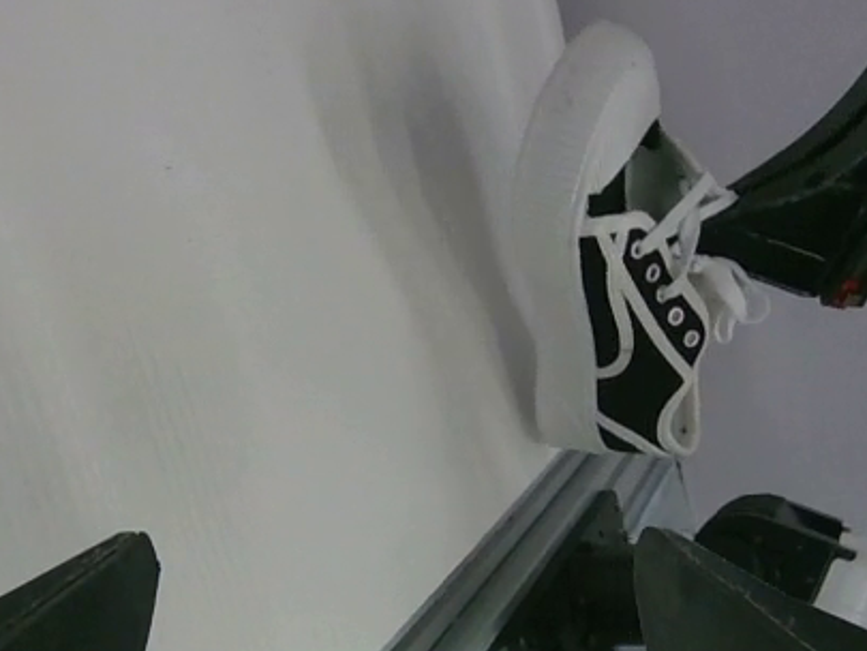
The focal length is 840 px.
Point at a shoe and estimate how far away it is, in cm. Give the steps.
Position in the image: (624, 305)
Edges: (596, 24), (667, 455)
Span in the image = √((667 - 596)² + (455 - 24)²) = 437 px
Actual span ≈ 20.8 cm
Distance = focal length × actual span / span in the image = 840 × 20.8 / 437 = 40.0 cm
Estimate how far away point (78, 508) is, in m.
0.235
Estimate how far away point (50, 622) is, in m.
0.106
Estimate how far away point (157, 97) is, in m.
0.276
